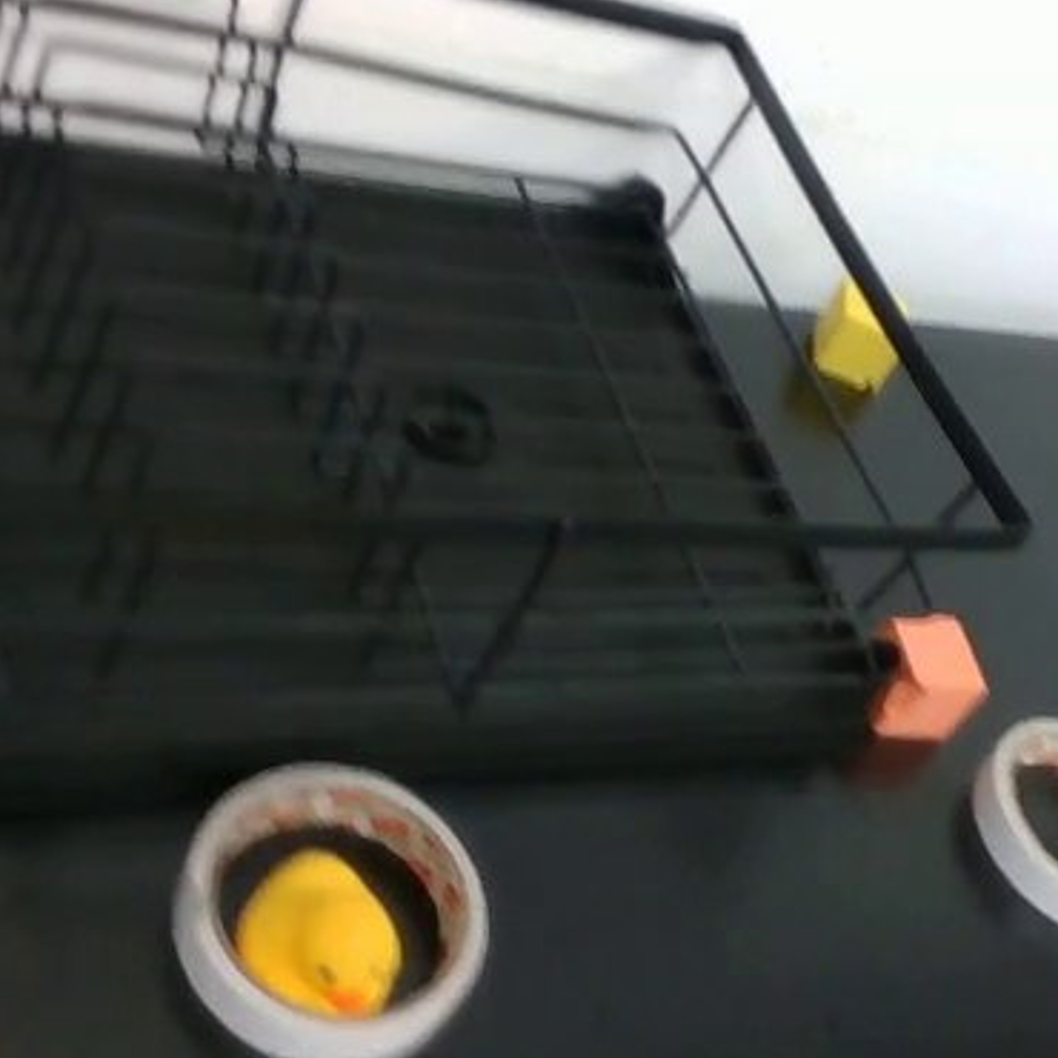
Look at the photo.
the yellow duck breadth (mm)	54
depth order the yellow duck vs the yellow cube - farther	yellow cube
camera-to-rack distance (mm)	667
